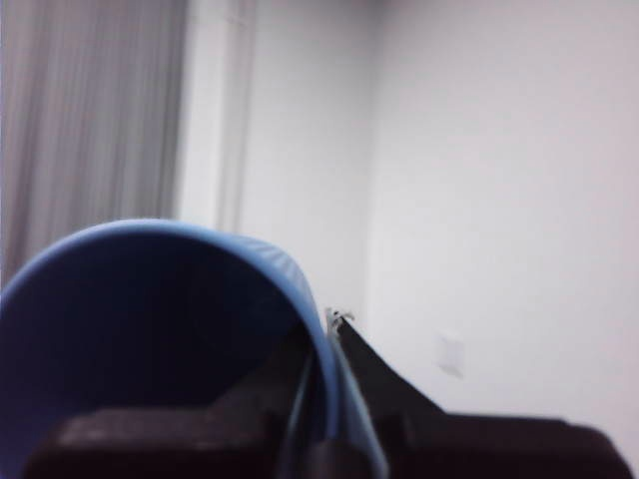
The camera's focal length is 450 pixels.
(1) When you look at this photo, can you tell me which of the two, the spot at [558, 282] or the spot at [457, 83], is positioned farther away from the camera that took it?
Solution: the spot at [457, 83]
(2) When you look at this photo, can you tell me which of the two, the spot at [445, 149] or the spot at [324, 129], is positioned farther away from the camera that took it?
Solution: the spot at [324, 129]
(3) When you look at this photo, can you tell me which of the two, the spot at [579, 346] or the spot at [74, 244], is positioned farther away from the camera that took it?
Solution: the spot at [579, 346]
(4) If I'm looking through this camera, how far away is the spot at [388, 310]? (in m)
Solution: 1.59 m
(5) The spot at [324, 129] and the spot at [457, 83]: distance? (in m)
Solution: 0.52 m
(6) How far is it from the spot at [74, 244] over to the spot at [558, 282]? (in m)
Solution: 1.11 m
